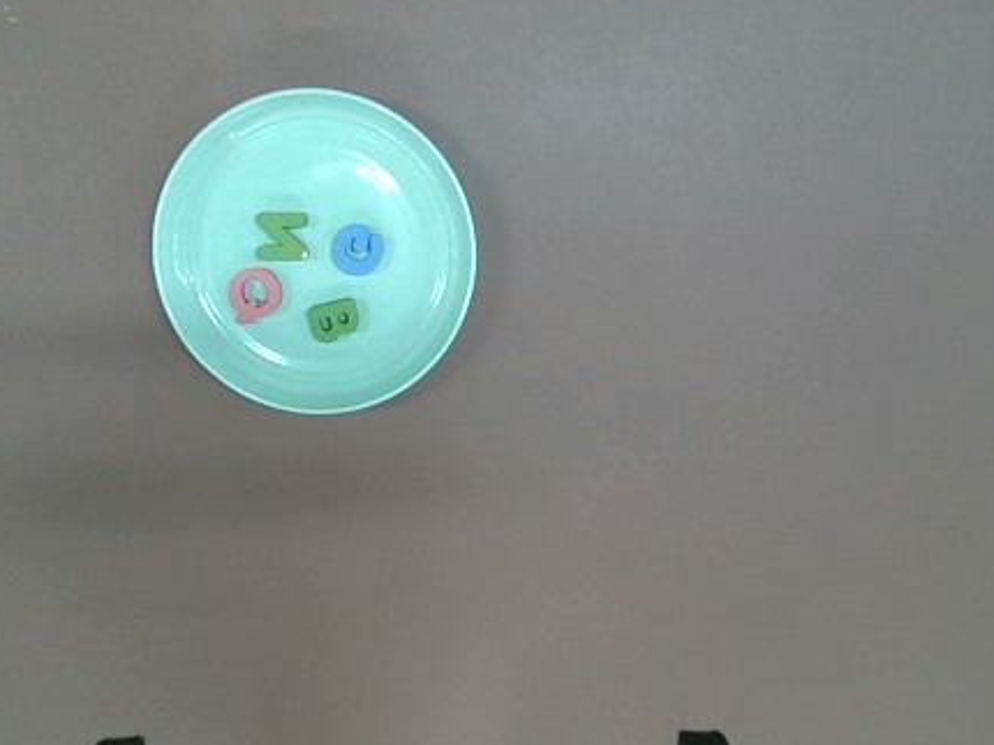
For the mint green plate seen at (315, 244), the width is 196 millimetres.
